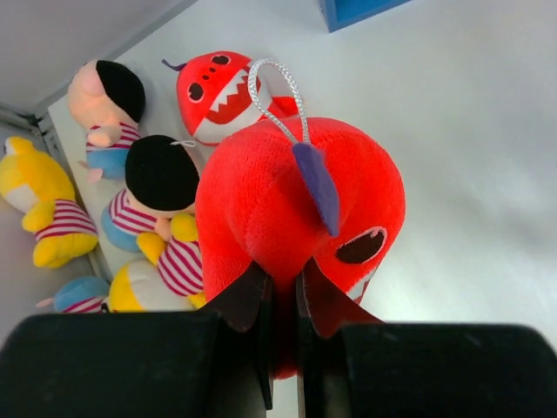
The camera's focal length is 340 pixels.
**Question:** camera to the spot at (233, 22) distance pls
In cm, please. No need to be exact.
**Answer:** Its depth is about 52 cm.

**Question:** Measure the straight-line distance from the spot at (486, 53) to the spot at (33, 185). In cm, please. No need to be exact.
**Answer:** Roughly 64 cm in a straight line.

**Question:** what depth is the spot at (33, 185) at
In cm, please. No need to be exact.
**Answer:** 48 cm, roughly.

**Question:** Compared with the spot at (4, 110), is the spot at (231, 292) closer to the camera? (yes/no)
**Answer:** Yes

